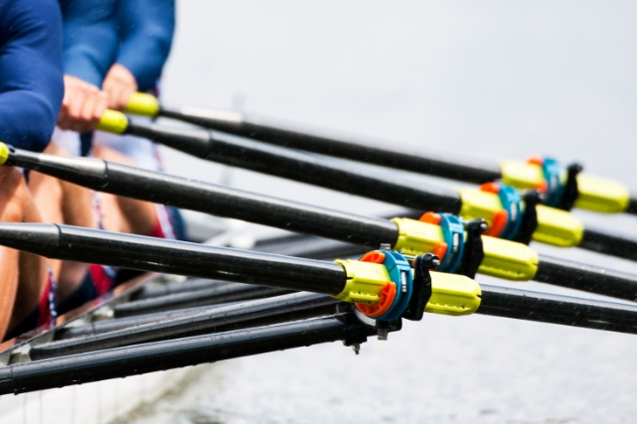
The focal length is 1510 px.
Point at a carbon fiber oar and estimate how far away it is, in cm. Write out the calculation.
Pixel: (403, 157)
Edge pixels: (129, 105), (634, 201)
Size in pixels = sqrt((634 - 129)**2 + (201 - 105)**2) = 514 px
Physical size ~ 111.6 cm
Distance = focal length * physical size / size in pixels = 1510 * 111.6 / 514 = 327.9 cm
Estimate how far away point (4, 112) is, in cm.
246.0
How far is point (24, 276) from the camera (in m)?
2.524
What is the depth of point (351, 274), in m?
2.075
